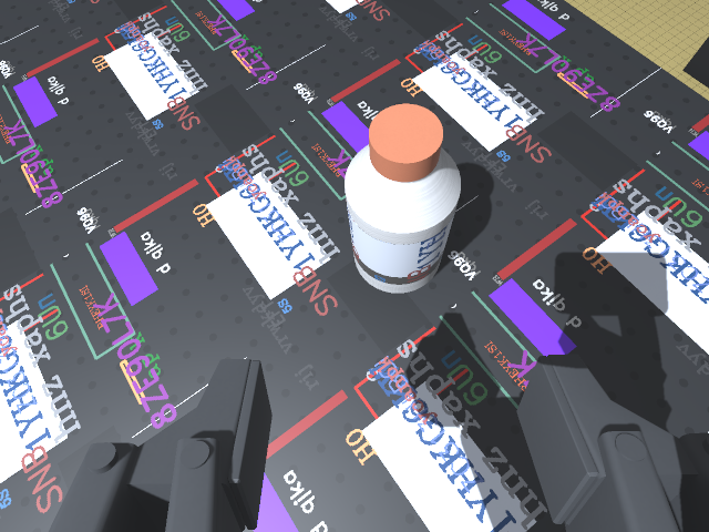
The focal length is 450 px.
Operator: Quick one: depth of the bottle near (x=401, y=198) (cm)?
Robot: 19.3 cm, roughly.
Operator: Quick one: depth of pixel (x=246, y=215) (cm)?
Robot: 30.3 cm, roughly.
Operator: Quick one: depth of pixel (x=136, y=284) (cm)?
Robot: 28.8 cm, roughly.
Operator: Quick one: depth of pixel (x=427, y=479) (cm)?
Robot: 23.4 cm, roughly.
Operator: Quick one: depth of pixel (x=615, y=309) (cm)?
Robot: 26.4 cm, roughly.
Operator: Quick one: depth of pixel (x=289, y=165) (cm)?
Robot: 31.8 cm, roughly.
